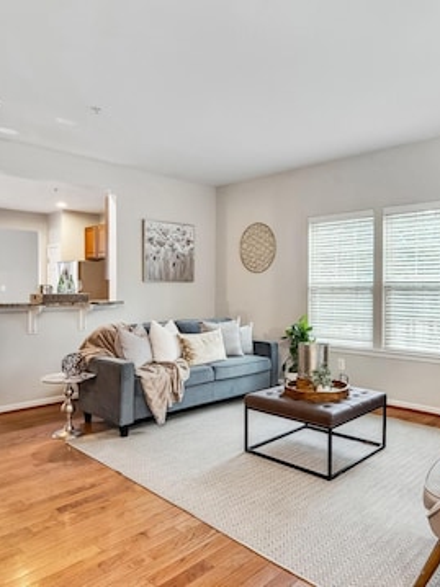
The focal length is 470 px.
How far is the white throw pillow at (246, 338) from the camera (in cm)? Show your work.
Opposite edges: (245, 324), (246, 354)
True span ~ 34.1 cm
Span in pixels = sqrt((246 - 245)**2 + (354 - 324)**2) = 30 px
Depth = focal length * true span / span in pixels = 470 * 34.1 / 30 = 534.2 cm
